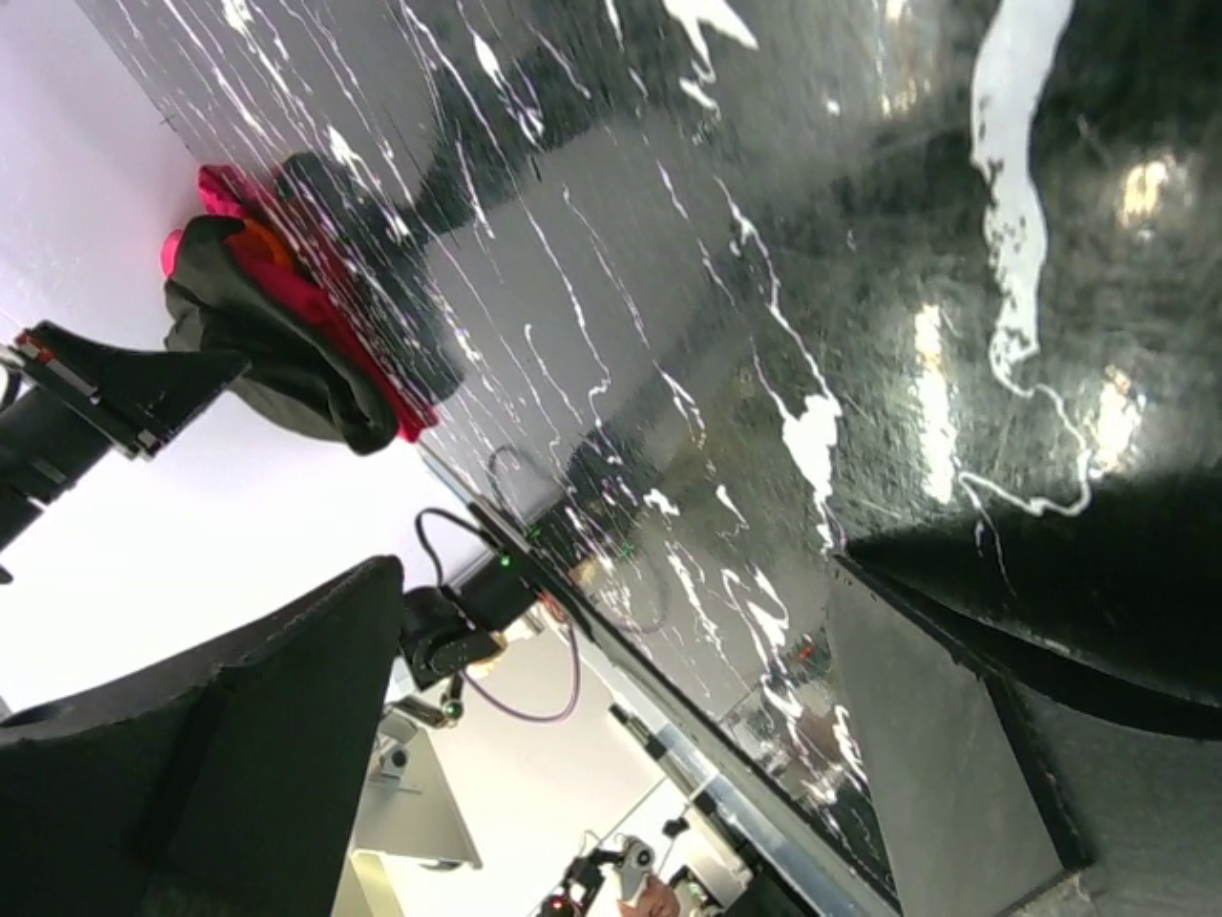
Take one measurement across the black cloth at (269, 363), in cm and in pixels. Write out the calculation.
Real size: about 19.7 cm
Edge pixels: (177, 252), (333, 440)
Size in pixels = sqrt((333 - 177)^2 + (440 - 252)^2) = 244 px
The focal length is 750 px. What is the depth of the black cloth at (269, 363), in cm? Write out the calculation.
Depth = focal length * real size / size in pixels = 750 * 19.7 / 244 = 60.6 cm
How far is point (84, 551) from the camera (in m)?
0.786
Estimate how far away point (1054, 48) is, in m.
0.056
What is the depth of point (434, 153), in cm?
17.6
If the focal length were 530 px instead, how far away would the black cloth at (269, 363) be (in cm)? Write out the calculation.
Depth = focal length * real size / size in pixels = 530 * 19.7 / 244 = 42.8 cm
